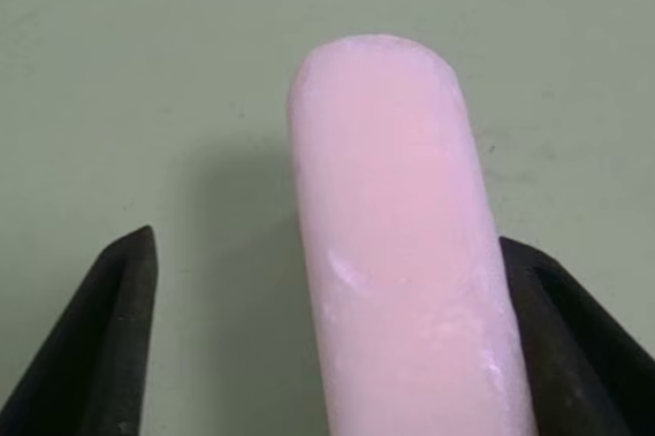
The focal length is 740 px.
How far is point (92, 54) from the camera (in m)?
0.185
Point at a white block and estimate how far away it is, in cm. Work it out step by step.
Position in the image: (424, 343)
Endpoints: (317, 349), (515, 319)
Size in pixels = sqrt((515 - 317)^2 + (349 - 319)^2) = 200 px
Actual size: about 2.6 cm
Distance = focal length * actual size / size in pixels = 740 * 2.6 / 200 = 9.6 cm
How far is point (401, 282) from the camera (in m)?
0.098
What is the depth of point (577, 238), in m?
0.159
